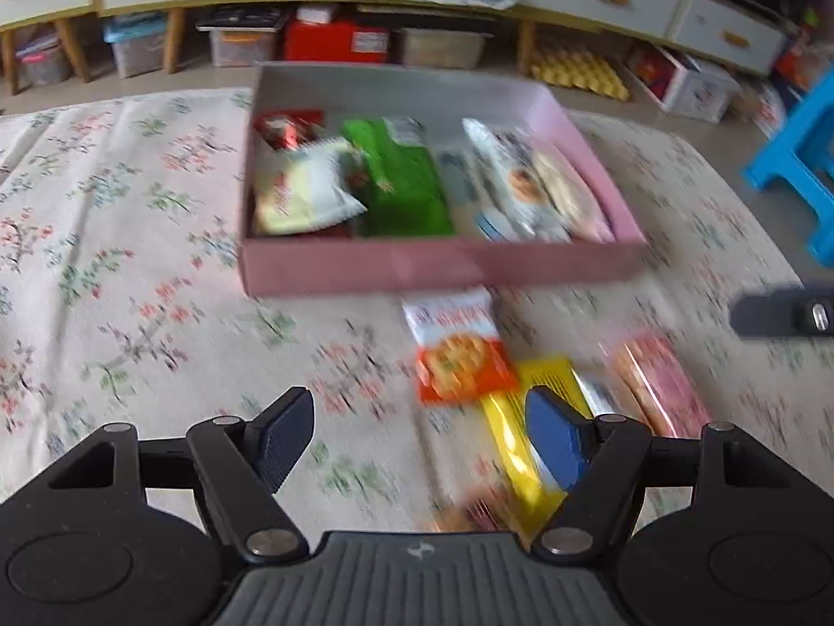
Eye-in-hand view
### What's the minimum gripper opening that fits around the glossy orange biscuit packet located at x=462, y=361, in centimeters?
Approx. 4.5 cm

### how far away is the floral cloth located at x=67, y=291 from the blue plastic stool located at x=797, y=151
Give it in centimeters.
Approx. 147.0 cm

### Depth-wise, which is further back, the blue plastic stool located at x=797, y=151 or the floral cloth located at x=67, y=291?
The blue plastic stool

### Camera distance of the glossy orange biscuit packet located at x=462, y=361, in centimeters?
Approx. 25.2 cm

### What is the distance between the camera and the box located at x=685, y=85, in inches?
Approx. 47.2 in

